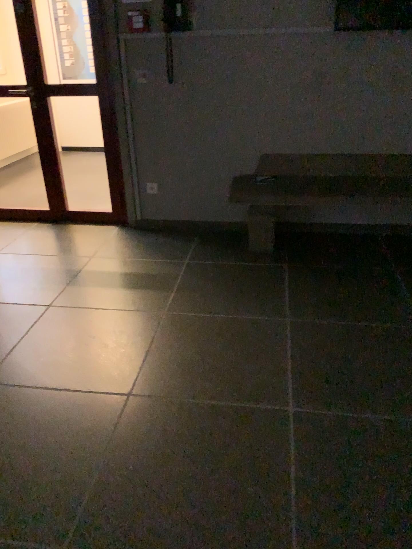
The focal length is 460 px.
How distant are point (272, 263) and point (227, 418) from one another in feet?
4.72

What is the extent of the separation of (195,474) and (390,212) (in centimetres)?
235

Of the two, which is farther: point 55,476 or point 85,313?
point 85,313

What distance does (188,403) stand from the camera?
193cm

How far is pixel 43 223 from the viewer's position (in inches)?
155

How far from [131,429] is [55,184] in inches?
102

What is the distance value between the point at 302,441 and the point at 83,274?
6.09 feet

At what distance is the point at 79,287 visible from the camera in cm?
286

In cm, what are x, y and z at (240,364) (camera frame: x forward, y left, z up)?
(215, -17, -45)

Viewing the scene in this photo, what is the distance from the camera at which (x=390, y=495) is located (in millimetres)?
1507

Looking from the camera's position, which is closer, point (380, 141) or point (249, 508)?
point (249, 508)

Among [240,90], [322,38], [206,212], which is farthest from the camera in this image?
[206,212]

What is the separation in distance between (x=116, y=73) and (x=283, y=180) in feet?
4.73

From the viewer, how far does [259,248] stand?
3.24m

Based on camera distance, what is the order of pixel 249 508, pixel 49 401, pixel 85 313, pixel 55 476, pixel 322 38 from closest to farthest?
pixel 249 508
pixel 55 476
pixel 49 401
pixel 85 313
pixel 322 38

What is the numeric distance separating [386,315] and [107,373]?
151cm

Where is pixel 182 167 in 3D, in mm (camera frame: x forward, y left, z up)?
(3535, 176, 787)

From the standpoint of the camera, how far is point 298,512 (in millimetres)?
1466

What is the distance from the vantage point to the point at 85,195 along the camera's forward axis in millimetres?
3885

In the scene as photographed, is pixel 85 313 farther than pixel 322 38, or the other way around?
pixel 322 38

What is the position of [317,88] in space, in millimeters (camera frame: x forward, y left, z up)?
(3133, -775, 1244)

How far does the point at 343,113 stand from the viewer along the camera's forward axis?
10.4 feet

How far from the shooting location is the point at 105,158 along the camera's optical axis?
11.9 feet
